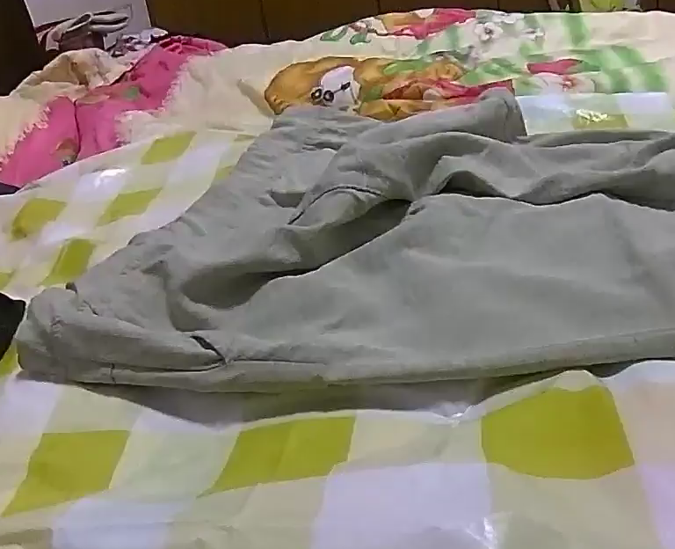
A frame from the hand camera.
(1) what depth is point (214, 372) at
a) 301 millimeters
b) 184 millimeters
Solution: a
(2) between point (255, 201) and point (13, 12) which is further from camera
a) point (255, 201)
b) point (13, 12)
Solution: b
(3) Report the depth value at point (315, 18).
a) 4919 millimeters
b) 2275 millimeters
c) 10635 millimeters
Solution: b
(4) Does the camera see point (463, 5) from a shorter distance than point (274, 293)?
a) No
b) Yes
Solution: a
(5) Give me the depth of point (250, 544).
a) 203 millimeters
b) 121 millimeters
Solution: a
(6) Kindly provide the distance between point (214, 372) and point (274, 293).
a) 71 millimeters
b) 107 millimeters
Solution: a
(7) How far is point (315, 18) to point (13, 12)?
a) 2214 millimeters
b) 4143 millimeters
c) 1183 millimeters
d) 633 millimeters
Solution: c
